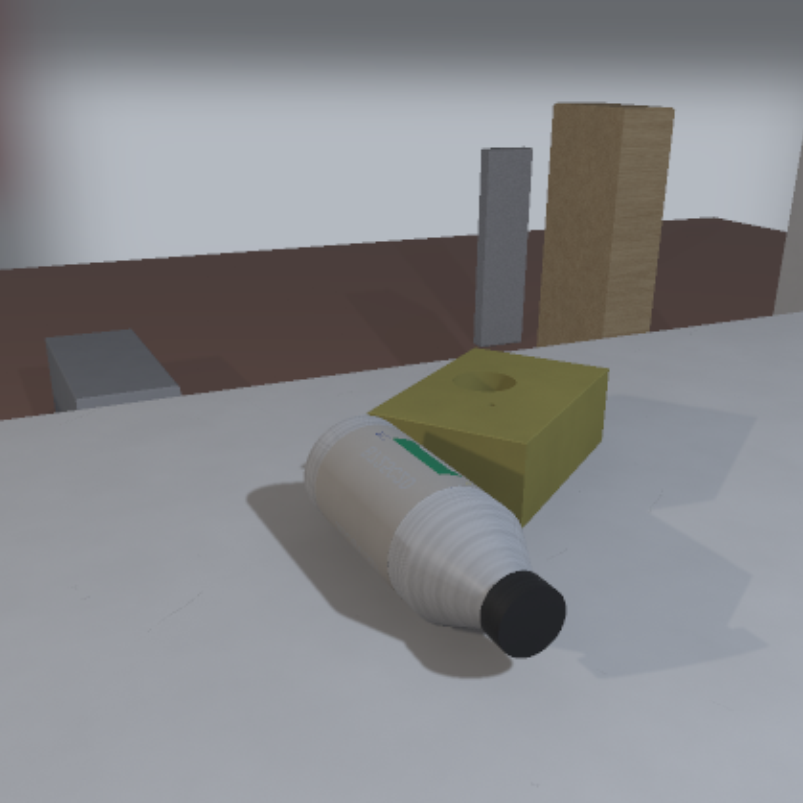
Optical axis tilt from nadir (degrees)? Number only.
70
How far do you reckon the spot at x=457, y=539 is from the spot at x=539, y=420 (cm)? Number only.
14.2
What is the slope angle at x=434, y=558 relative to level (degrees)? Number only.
62
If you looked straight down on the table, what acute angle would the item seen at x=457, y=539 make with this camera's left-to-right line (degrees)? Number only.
63
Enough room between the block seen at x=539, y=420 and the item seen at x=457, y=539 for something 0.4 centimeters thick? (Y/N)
Y
